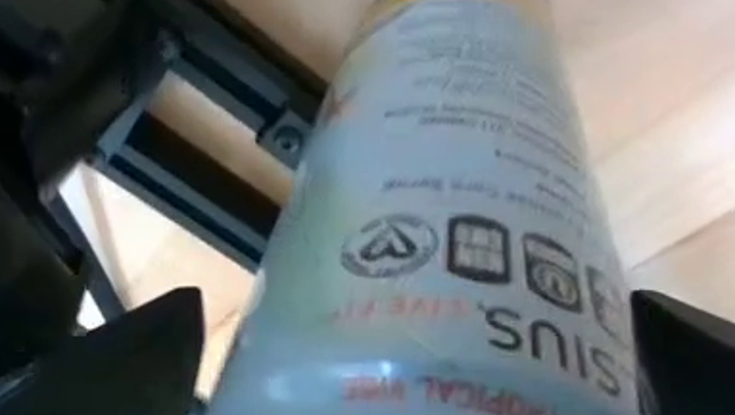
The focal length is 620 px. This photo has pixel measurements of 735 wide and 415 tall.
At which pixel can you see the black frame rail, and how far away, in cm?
(221, 195), 23.6 cm

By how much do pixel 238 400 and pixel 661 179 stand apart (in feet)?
0.625

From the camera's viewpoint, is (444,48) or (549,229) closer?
(549,229)

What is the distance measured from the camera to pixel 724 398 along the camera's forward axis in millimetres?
81

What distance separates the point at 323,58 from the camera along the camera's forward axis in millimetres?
209

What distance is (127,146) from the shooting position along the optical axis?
16.8cm

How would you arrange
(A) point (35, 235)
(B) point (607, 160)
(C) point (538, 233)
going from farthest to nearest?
1. (B) point (607, 160)
2. (A) point (35, 235)
3. (C) point (538, 233)

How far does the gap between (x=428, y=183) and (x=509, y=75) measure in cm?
3.9

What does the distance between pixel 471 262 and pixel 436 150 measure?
0.93 inches

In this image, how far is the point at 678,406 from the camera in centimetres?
9.1

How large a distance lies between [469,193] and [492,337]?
2.5 cm

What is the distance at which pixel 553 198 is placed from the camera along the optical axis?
3.83 inches

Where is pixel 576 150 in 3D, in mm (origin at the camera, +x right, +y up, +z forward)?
(38, 10, 116)

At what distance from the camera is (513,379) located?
0.070m

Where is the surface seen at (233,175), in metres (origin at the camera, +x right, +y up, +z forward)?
(-0.053, 0.012, 0.241)

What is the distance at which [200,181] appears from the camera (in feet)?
0.764

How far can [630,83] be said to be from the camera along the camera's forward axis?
20.2cm

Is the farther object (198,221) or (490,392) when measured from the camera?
(198,221)
